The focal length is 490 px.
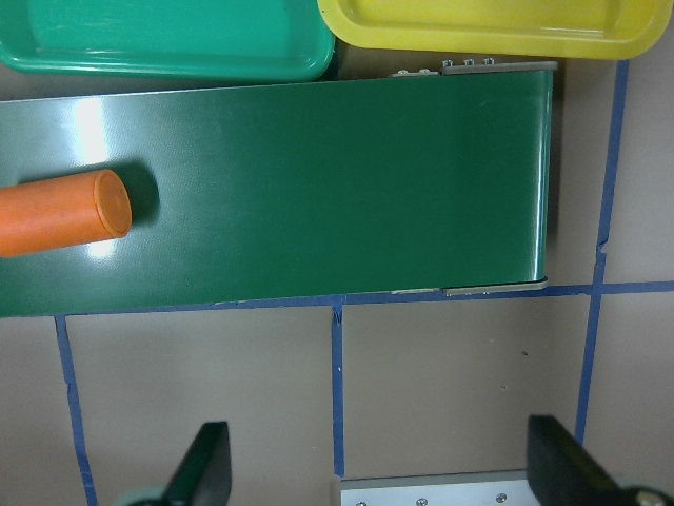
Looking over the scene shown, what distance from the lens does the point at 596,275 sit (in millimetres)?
441

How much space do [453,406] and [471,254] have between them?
185 millimetres

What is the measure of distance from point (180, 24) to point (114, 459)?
0.396m

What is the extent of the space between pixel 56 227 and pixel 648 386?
0.528 metres

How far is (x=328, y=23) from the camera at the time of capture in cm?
35.2

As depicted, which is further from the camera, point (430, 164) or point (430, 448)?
point (430, 448)

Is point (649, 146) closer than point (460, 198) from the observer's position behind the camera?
No

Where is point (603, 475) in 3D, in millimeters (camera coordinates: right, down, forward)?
(60, 51, 111)

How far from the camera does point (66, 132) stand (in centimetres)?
32.9

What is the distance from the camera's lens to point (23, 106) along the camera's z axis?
32.4 cm

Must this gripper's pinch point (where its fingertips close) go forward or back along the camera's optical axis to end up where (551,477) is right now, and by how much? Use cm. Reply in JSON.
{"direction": "back", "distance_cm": 3.1}

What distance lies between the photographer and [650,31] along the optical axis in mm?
363

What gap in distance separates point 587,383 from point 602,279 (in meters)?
0.104

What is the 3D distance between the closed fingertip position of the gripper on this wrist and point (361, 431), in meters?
0.333

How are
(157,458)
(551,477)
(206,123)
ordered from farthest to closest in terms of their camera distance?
(157,458) → (206,123) → (551,477)

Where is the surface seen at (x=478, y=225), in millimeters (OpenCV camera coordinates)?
(100, -20, 351)

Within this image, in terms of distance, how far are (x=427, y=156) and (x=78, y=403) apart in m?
0.383

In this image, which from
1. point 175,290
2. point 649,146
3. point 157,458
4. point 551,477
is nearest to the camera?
point 551,477

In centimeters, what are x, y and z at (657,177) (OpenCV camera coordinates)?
(27.4, -6.5, 42.1)

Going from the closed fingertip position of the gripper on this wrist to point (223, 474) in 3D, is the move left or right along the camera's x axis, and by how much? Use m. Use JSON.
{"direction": "left", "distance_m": 0.044}

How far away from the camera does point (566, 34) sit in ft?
1.229

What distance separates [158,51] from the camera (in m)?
0.377

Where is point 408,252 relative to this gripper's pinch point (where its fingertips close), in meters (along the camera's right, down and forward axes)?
(0.038, -0.058, 0.194)

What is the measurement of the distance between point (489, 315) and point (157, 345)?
301mm

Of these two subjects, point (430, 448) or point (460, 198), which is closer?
point (460, 198)

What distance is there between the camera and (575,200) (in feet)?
1.386

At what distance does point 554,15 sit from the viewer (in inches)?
15.05
